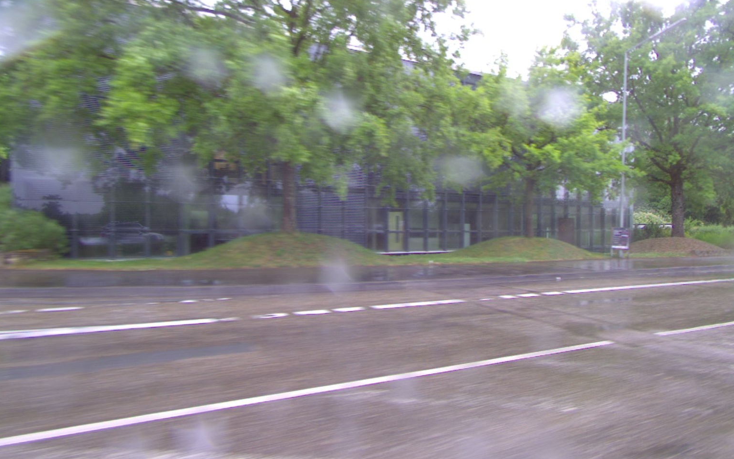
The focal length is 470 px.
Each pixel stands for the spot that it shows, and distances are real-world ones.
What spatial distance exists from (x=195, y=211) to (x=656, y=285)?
18.0m

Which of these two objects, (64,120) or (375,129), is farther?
(64,120)

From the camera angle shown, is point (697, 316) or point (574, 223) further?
point (574, 223)

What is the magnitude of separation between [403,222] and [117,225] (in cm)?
1410

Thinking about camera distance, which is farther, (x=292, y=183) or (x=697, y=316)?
(x=292, y=183)

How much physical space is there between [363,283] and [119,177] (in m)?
14.2

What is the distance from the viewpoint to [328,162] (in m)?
12.9

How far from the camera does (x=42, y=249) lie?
44.3 ft

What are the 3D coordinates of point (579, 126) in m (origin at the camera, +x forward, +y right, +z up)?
(18.17, 8.27, 3.84)

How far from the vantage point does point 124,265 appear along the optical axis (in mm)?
12529

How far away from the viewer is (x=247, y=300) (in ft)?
27.5

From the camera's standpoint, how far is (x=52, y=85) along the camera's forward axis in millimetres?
10755

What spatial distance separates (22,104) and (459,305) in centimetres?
1214

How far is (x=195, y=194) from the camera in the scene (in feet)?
75.0

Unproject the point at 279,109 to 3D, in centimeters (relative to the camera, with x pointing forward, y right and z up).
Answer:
(1114, -206, 271)

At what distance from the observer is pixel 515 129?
2206 cm

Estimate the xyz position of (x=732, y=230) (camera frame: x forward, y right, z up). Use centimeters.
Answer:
(3667, 2893, -5)

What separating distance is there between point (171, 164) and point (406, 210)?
12.3 meters

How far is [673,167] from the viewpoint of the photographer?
25.3 meters

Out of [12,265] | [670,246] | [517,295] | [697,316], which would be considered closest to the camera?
[697,316]

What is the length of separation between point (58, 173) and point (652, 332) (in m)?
20.7

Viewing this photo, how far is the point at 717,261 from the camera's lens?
17.6m

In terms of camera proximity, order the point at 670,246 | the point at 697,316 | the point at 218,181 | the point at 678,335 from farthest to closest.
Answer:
the point at 670,246
the point at 218,181
the point at 697,316
the point at 678,335
